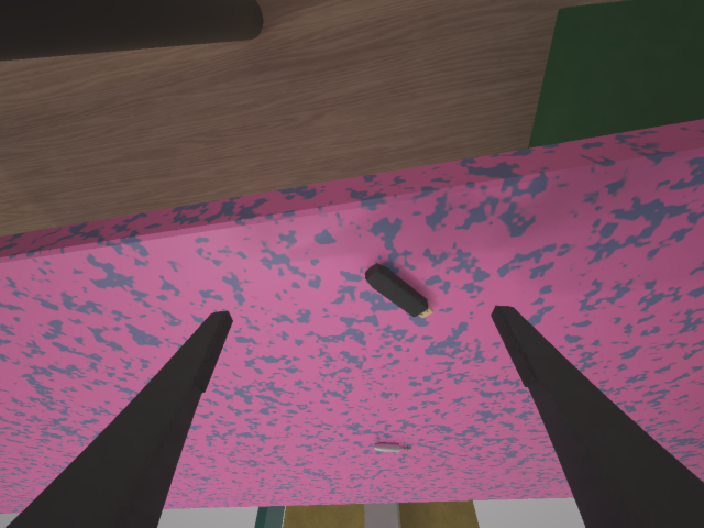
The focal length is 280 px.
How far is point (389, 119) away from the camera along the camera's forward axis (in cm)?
83.4

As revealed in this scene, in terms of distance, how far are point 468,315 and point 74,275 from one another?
21.3 cm

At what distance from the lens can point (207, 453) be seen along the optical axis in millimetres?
323

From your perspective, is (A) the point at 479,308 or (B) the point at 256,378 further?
(B) the point at 256,378

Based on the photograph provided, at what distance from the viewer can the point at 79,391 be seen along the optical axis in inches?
8.89

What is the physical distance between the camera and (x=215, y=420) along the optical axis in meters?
0.262

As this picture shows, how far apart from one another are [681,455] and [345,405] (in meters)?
0.397

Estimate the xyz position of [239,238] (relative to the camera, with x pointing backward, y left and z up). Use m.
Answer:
(-0.128, 0.052, 0.012)

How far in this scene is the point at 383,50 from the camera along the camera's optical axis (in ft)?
2.392

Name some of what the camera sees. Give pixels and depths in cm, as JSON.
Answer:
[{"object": "plug", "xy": [397, 290], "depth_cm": 13.7}]

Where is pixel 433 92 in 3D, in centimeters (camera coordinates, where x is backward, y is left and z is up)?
(-79.0, -23.2, 48.5)

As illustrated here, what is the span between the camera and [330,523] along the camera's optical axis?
50.46 inches

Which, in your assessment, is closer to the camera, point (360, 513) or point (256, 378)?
point (256, 378)

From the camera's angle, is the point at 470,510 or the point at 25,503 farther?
the point at 470,510

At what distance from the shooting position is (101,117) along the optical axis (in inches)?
32.94

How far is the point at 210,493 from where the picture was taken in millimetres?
448

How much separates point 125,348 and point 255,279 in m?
0.119

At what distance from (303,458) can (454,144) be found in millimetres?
903
